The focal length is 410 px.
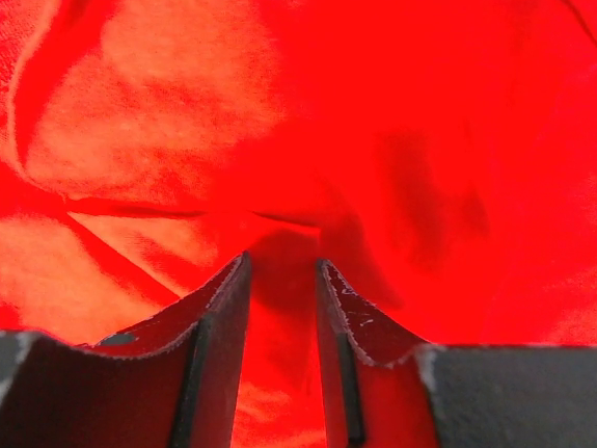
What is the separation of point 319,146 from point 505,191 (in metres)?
0.072

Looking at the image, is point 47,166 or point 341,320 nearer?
point 341,320

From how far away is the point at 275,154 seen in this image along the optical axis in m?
0.139

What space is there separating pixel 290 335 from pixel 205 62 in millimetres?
108

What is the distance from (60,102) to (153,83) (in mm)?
29

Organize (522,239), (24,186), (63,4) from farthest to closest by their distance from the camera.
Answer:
1. (522,239)
2. (24,186)
3. (63,4)

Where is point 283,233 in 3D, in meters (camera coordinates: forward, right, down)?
(0.151, -0.005, 0.003)

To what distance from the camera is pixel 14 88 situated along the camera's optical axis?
0.121 metres

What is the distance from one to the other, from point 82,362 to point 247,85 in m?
0.108

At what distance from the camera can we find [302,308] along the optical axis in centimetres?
16.4

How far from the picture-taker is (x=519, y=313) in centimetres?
17.2

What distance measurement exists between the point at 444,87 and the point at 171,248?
0.111m

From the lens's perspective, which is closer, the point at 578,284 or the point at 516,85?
the point at 516,85

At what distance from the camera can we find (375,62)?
0.130m

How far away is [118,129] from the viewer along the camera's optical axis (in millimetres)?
131

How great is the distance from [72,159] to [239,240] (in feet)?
0.203

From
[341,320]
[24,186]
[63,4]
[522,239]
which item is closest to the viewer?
[341,320]

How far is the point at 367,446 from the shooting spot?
0.053 m

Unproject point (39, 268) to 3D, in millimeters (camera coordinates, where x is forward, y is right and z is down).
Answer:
(153, -98, 17)

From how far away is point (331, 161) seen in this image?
142 millimetres

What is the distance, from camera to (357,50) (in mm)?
128

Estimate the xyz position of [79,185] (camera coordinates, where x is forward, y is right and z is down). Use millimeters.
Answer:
(136, -74, -13)

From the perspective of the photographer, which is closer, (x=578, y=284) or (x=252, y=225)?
(x=252, y=225)
